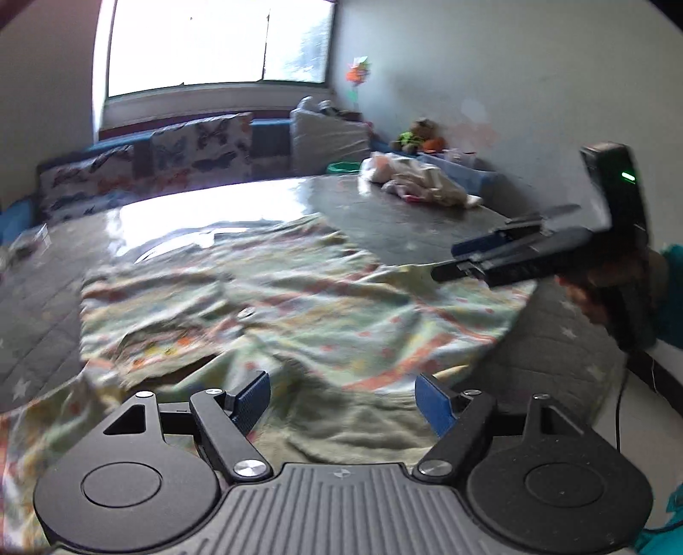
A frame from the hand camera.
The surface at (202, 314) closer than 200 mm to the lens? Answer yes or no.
No.
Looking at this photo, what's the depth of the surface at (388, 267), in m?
Approx. 0.336 m.
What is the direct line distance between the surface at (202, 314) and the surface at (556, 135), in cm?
Approx. 183.5 cm.
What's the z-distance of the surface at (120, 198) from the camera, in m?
Approx. 1.312 m.
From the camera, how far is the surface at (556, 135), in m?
Approx. 1.246 m.
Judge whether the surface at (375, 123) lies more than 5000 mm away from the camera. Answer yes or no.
No.
